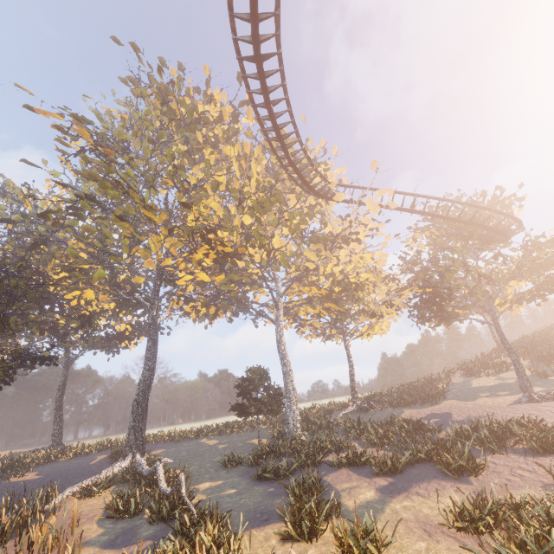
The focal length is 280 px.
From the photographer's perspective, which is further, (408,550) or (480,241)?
(480,241)

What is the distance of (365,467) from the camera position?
15602 mm

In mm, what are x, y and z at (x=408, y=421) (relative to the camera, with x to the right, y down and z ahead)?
(10504, 11544, 22188)

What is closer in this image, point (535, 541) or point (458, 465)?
point (535, 541)

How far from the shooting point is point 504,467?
41.7 ft

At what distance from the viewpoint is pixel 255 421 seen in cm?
3105

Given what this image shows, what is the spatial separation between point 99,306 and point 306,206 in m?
29.1

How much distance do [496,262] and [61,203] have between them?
216ft

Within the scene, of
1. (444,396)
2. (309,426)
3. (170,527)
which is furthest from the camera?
(444,396)

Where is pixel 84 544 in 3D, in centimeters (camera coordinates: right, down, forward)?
(-829, 1150, 1193)

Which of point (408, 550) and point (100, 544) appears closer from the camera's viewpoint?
point (408, 550)

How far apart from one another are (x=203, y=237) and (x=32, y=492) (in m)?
22.0

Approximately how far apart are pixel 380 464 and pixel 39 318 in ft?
119

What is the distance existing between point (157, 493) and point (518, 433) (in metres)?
19.7

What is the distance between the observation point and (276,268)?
83.9 feet

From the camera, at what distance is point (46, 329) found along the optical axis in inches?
1150

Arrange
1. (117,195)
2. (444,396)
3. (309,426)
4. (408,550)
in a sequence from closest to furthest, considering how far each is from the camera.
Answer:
(408,550) < (117,195) < (309,426) < (444,396)

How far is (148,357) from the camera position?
25.8 metres

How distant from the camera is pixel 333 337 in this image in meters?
40.5

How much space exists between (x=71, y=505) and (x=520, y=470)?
23786 mm

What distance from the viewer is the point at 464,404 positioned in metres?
25.1

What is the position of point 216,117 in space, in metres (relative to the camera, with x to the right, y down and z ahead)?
(-7.15, -18.99, 32.94)

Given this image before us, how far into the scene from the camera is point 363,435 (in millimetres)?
20438
